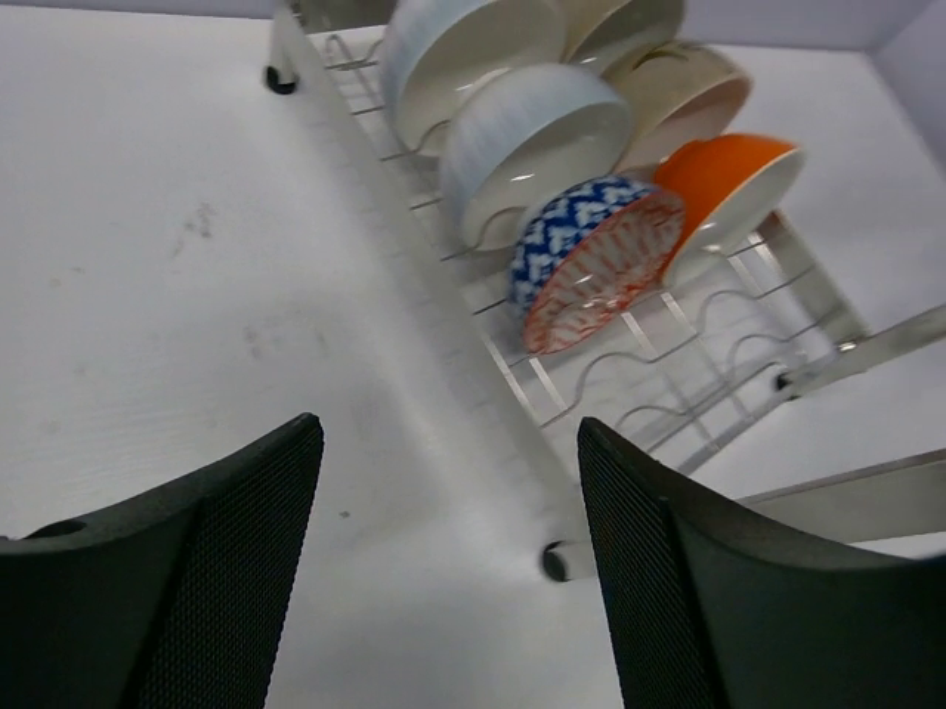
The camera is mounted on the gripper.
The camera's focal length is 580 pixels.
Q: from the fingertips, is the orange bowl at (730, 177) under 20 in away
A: Yes
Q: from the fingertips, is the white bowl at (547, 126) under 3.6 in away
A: No
